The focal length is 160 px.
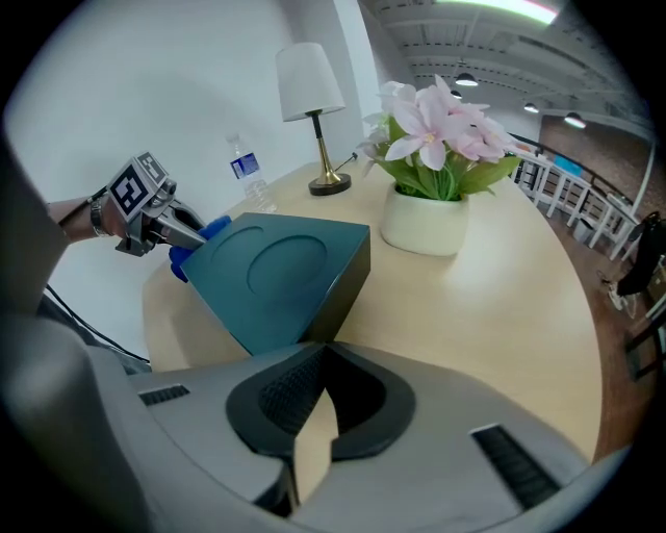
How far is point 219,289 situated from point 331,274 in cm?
11.3

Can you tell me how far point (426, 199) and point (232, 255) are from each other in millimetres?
237

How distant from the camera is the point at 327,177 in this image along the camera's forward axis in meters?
0.414

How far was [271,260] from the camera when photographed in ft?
0.490

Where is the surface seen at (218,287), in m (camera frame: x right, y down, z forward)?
(-0.112, 0.023, 0.139)

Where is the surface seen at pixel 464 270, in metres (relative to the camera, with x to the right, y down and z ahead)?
(0.177, 0.007, 0.169)

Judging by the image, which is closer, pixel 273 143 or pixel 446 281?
pixel 446 281

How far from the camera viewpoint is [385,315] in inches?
6.17

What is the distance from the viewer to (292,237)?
0.168 metres

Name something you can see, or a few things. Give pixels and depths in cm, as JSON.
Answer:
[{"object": "tray", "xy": [271, 282], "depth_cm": 12.9}]

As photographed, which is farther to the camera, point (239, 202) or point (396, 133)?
point (239, 202)

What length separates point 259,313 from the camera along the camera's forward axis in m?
0.109

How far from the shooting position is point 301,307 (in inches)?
4.18

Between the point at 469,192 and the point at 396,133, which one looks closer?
the point at 396,133

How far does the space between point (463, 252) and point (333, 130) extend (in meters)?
1.144

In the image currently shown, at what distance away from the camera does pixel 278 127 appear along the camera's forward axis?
61.5cm

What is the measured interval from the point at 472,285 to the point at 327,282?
0.179 m

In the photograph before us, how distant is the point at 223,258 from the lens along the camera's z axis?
17.3cm
